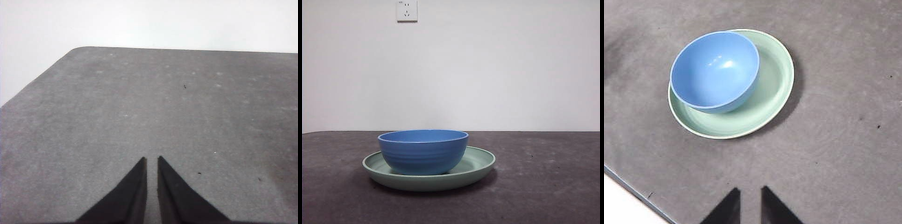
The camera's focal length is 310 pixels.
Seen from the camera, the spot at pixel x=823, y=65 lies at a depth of 18.8 inches.
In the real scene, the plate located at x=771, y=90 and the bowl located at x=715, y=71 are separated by 3.9 inches, point to point.
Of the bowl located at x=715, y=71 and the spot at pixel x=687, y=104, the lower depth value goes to the spot at pixel x=687, y=104.
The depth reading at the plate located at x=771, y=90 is 18.4 inches.
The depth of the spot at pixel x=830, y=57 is 18.9 inches.
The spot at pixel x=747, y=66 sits 18.7 inches from the camera.
